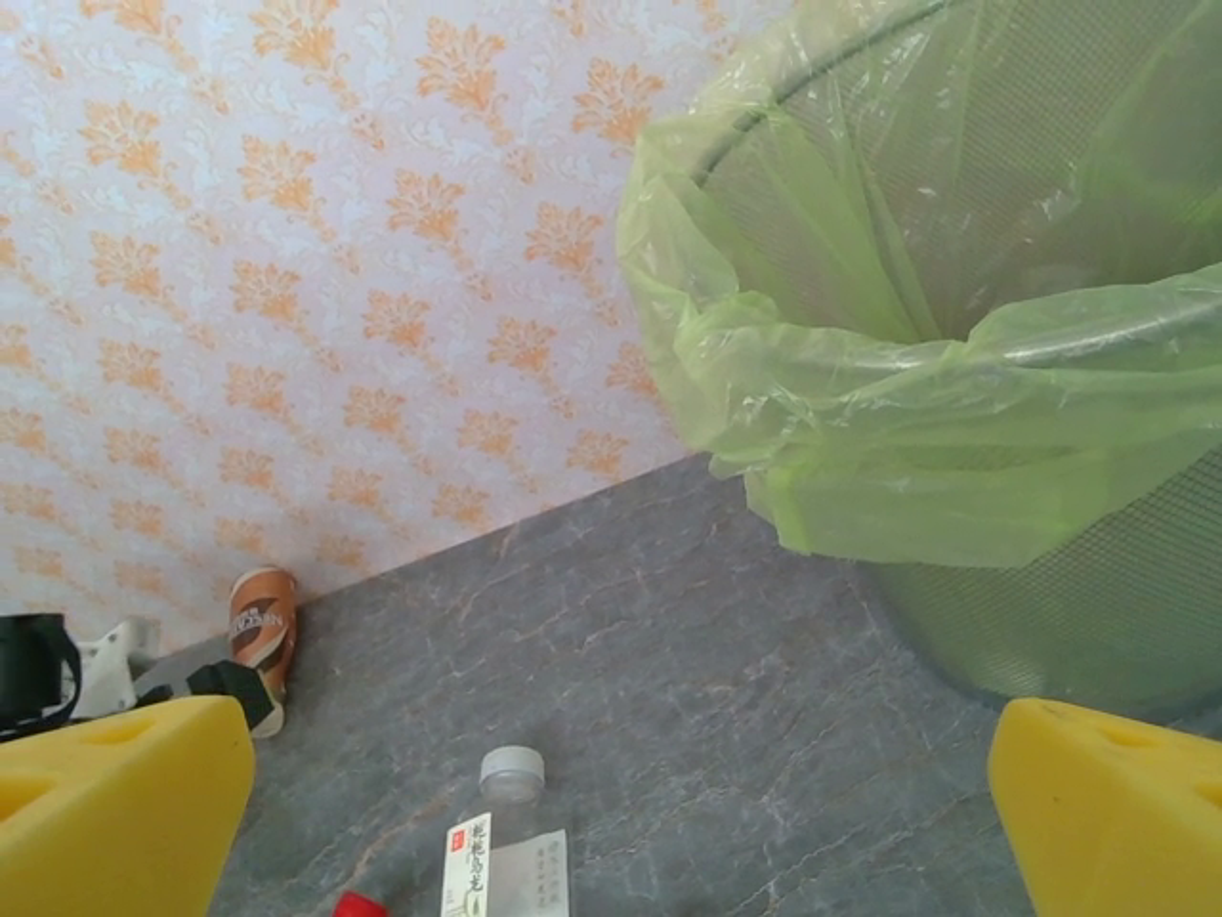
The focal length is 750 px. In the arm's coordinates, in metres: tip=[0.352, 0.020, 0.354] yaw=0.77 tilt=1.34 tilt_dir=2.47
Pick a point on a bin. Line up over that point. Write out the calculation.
Bin: at (917, 365)
Spot straight below the gripper: below the image
Error right in the image ≈ 0.058 m
Error up in the image ≈ 0.116 m
Image right, in the arm's axes = (cos(yaw), sin(yaw)) = (cos(0.77), sin(0.77)) = (0.718, 0.696)
Image up, in the arm's axes = (-sin(yaw), cos(yaw)) = (-0.696, 0.718)
Move = error right * image right + error up * image up = 0.058 * (0.718, 0.696) + 0.116 * (-0.696, 0.718) = (-0.039, 0.124) m
Goal = tip + move = (0.352, 0.020) + (-0.039, 0.124) = (0.313, 0.144) m
Distance to move = sqrt((-0.039)^2 + 0.124^2) = 0.130 m
Already lined up (within 0.02 m)? 0.130 >= 0.02, so no
